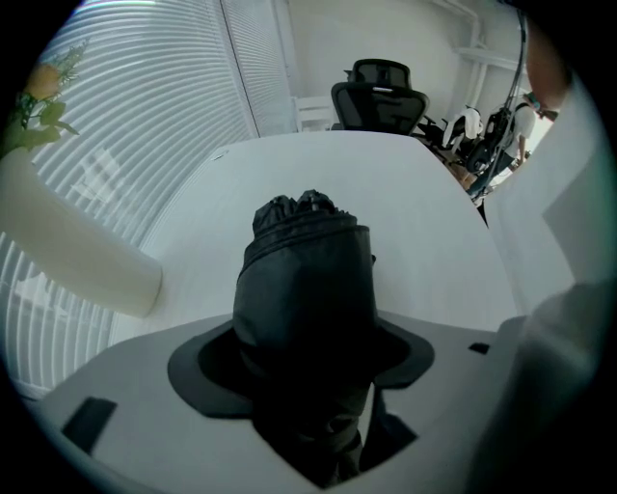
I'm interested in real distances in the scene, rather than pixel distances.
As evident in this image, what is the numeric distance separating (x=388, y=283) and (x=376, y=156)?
0.760 feet

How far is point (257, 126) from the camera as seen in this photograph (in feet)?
1.98

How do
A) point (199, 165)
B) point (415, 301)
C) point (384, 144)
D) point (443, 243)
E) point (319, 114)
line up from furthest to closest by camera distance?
point (319, 114) > point (199, 165) > point (384, 144) > point (443, 243) > point (415, 301)

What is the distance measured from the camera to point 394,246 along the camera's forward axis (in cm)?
13.5

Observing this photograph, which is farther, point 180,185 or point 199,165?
point 199,165

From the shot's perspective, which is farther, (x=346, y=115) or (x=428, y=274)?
(x=346, y=115)

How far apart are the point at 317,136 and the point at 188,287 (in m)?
0.38

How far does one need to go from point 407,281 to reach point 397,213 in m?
0.08

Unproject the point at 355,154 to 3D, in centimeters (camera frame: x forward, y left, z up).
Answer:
(23.5, -8.7, 16.7)

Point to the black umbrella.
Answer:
(307, 281)

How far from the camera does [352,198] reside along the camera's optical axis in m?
0.17

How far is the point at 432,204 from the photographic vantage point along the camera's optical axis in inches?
6.25

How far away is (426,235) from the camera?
0.14m

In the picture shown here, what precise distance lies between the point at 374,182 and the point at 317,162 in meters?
0.10

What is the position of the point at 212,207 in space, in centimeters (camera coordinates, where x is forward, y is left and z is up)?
(20.1, 15.0, 5.9)

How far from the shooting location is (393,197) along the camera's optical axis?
0.558 feet

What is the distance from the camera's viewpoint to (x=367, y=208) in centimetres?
16.3

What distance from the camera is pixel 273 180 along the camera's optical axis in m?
0.21
